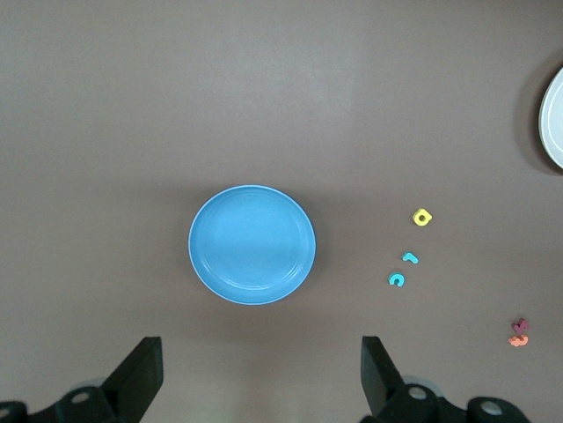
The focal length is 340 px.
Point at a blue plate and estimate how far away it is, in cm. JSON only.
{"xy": [251, 241], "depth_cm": 55.4}
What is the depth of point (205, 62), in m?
0.489
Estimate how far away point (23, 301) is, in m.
0.573
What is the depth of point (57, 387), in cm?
61.6
